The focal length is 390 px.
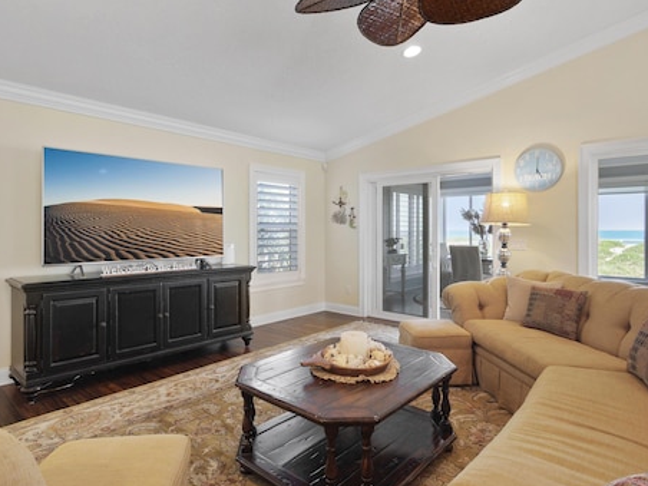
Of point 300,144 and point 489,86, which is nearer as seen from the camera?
point 489,86

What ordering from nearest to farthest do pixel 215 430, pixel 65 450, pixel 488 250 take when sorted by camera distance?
pixel 65 450 → pixel 215 430 → pixel 488 250

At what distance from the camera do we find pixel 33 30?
251 cm

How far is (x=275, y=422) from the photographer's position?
2409mm

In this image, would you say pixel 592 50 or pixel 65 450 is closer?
pixel 65 450

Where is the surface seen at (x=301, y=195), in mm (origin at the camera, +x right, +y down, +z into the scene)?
(-324, -687, 5577)

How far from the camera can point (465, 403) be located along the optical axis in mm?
2855

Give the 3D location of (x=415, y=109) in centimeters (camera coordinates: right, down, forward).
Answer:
(110, -163, 474)

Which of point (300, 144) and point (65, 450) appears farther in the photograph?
point (300, 144)

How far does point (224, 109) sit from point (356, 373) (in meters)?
3.08

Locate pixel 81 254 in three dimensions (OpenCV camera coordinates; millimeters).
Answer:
(-2149, 94, 3436)

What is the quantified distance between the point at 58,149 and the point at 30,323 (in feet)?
4.71

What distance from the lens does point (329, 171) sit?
233 inches

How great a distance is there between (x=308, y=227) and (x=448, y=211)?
1.94 meters

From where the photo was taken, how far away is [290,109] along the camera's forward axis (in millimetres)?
4227

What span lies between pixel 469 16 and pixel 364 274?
4029mm

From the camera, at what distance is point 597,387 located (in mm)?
2044

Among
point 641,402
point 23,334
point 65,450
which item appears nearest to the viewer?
point 65,450

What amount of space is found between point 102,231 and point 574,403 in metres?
3.69

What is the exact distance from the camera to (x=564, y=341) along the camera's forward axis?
2.79 metres

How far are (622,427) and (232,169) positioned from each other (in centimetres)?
417

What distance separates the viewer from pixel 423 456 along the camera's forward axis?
6.79 ft

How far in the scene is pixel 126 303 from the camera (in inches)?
131
